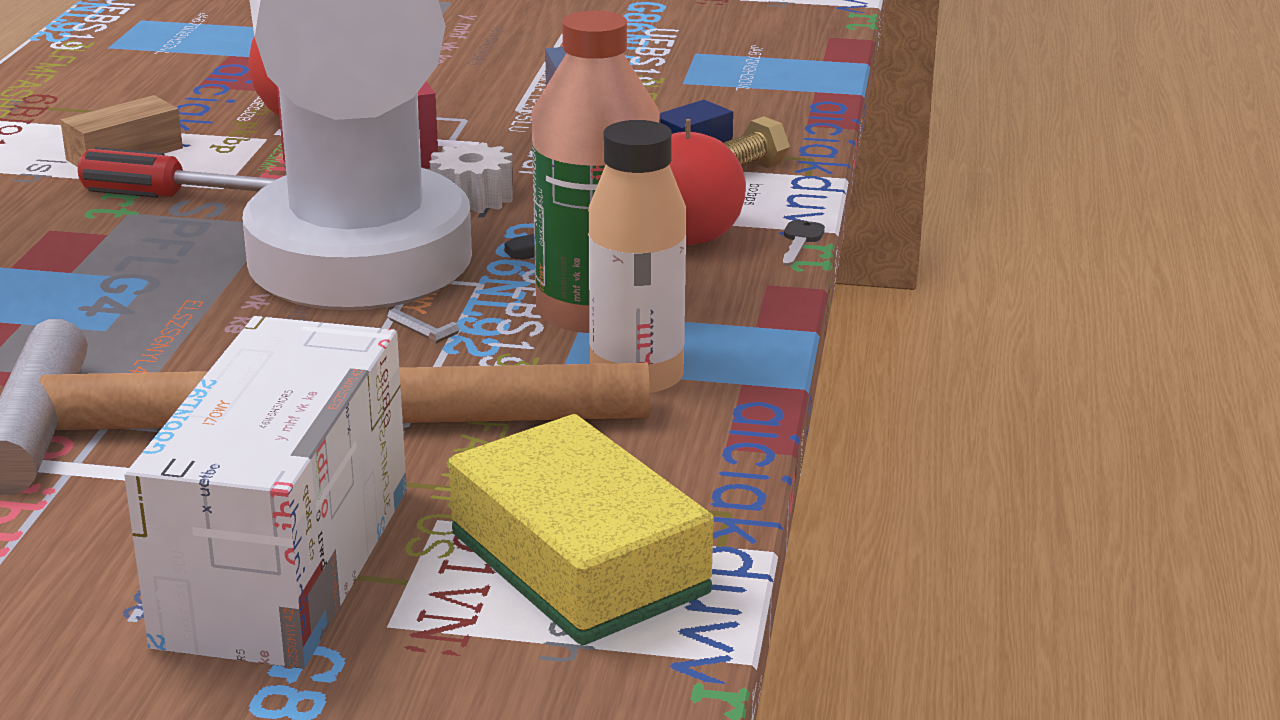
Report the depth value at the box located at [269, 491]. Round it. 27 in
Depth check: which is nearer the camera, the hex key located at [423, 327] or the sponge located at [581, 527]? the sponge
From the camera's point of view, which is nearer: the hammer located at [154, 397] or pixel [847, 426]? the hammer located at [154, 397]
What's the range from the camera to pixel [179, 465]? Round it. 28 in
